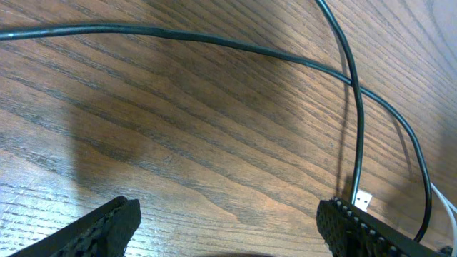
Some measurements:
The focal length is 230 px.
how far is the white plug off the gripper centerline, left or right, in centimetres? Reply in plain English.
From here, 11.8 centimetres right.
